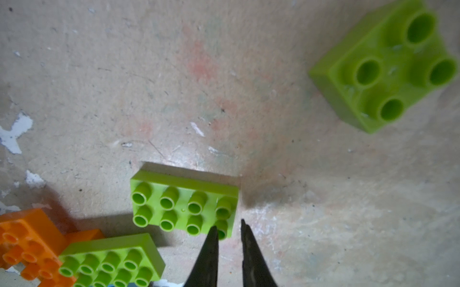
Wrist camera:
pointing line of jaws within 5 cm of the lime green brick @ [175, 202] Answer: yes
